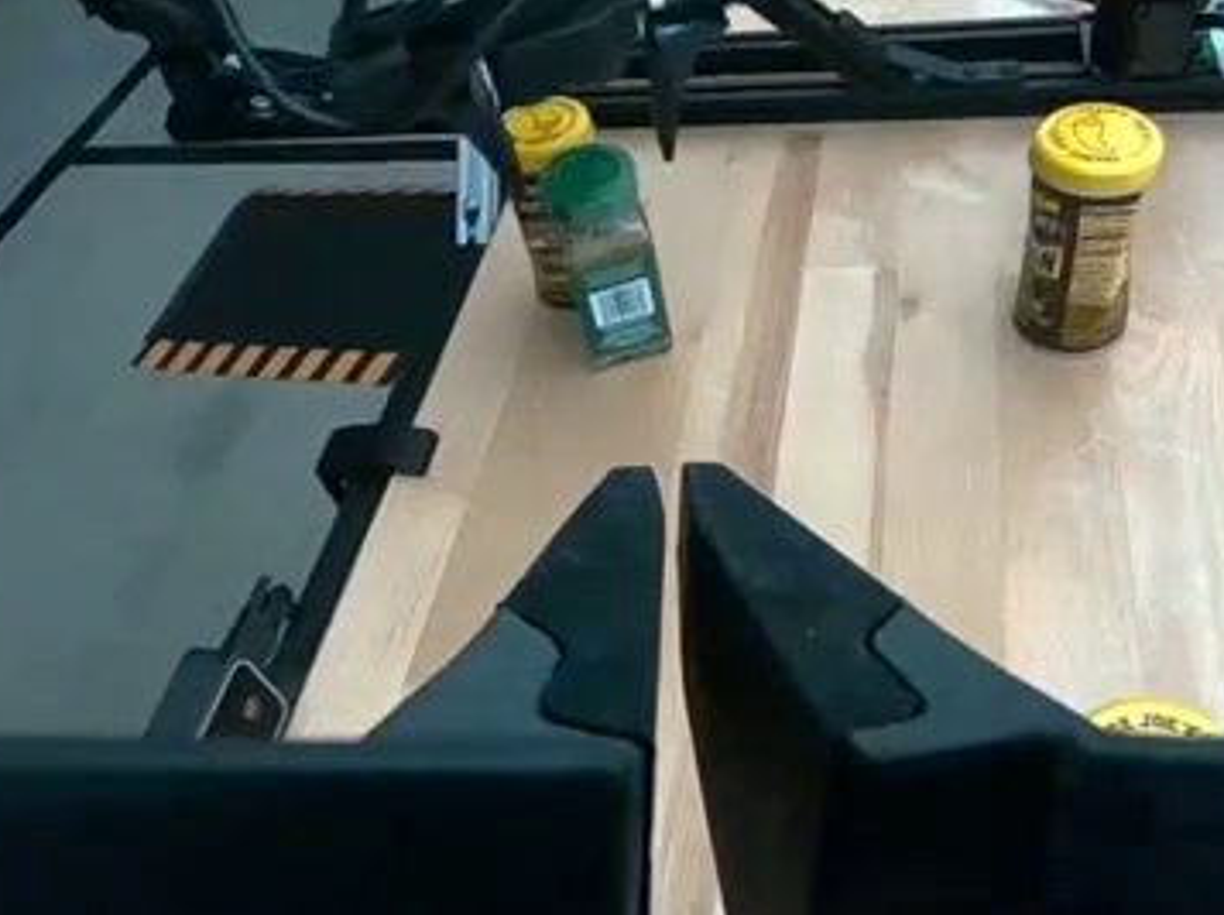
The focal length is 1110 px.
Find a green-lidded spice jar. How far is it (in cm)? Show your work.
Location: (594, 197)
Edges: (566, 263), (652, 242)
Size in the image = sqrt((652 - 566)**2 + (263 - 242)**2) = 89 px
Real size ~ 4.1 cm
Depth = focal length * real size / size in the image = 1110 * 4.1 / 89 = 51.1 cm
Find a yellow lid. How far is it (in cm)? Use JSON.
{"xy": [1095, 142], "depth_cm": 44.3}
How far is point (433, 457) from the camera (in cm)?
54.2
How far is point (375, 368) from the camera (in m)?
1.809
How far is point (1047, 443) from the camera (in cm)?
47.4
